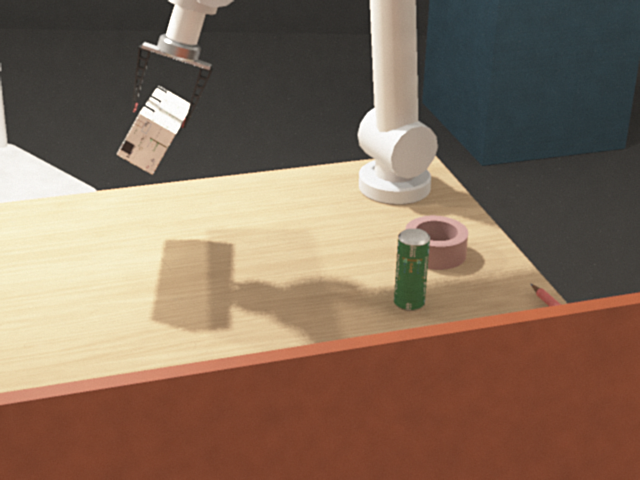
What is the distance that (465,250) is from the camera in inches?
89.04

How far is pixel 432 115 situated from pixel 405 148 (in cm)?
238.1

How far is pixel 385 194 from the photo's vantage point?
244.3 cm

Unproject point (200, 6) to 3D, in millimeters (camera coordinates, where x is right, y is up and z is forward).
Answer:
(-195, 380, 2061)

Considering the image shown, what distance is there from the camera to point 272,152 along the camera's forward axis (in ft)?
14.550

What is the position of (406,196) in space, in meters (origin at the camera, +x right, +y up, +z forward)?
(0.167, 0.084, 2.444)

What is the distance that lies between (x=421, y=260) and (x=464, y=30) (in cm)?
244.5

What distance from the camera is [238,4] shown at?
5400 millimetres

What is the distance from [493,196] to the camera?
4.188m

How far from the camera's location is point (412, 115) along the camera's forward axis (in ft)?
7.867

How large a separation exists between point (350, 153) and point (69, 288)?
238.0 centimetres

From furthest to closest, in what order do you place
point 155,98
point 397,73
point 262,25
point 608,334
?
point 262,25
point 397,73
point 155,98
point 608,334

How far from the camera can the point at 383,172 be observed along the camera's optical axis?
245.9cm

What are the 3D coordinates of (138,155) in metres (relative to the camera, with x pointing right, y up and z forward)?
(-0.297, 0.138, 2.070)

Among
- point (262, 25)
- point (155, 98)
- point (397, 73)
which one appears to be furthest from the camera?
point (262, 25)

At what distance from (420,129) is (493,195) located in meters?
1.837

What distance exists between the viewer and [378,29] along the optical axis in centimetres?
230.5

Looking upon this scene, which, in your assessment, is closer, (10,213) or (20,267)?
(20,267)

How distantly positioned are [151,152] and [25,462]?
0.869 meters

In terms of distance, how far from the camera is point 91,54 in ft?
17.041

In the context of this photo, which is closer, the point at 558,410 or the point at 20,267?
the point at 558,410

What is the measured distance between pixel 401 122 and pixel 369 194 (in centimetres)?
16.2

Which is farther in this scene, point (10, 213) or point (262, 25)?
point (262, 25)
